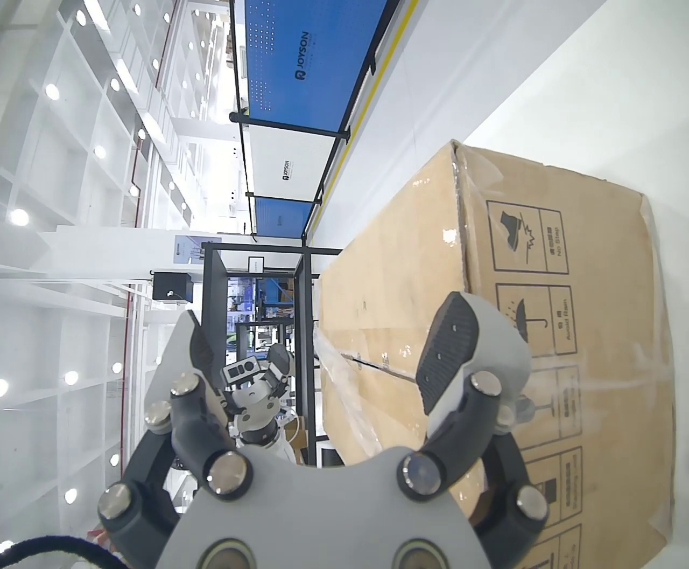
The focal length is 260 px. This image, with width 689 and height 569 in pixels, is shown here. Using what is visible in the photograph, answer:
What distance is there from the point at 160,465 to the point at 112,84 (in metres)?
5.626

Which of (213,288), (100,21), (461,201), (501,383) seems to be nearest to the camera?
(501,383)

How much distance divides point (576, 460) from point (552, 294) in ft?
0.257

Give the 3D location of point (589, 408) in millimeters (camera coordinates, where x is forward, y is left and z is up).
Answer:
(117, -124, -61)

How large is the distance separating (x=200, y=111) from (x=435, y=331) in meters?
6.757

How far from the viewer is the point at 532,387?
0.361ft

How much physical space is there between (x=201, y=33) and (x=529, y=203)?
7.683 m

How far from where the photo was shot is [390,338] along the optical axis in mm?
182

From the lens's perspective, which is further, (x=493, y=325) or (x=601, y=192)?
(x=601, y=192)

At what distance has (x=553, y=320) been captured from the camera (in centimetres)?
11.7

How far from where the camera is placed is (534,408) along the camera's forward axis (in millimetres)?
109

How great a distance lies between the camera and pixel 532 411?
0.355ft

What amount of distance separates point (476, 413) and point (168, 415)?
3.36 inches

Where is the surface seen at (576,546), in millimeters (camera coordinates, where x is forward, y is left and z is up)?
(106, -115, -126)

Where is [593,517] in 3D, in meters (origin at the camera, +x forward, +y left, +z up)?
(0.110, -0.127, -0.115)

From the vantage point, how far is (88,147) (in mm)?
3285

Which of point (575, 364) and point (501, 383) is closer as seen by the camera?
point (501, 383)

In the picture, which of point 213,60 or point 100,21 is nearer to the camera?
point 100,21

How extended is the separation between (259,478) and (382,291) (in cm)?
15.0

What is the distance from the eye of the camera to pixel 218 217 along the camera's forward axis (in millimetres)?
5280

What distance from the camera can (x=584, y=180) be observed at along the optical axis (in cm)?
13.9

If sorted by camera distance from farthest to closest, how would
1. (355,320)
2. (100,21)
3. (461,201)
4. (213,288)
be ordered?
(100,21) > (213,288) > (355,320) > (461,201)

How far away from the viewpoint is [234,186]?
5.247 meters
